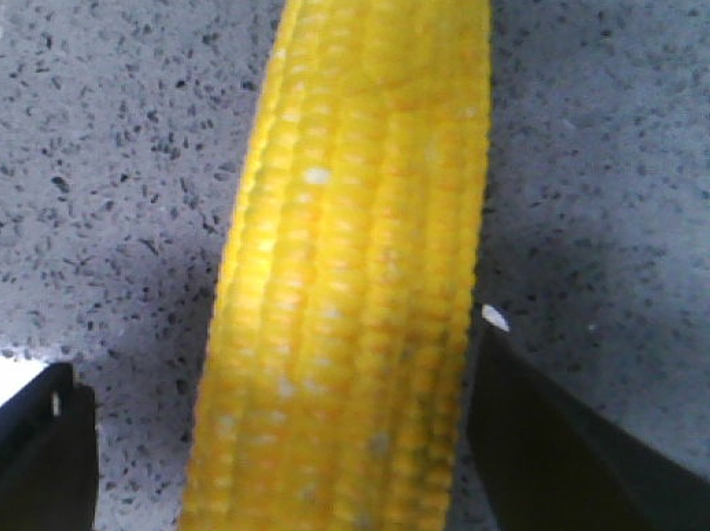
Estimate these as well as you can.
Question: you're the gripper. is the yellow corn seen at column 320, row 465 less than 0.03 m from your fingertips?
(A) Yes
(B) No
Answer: (A) Yes

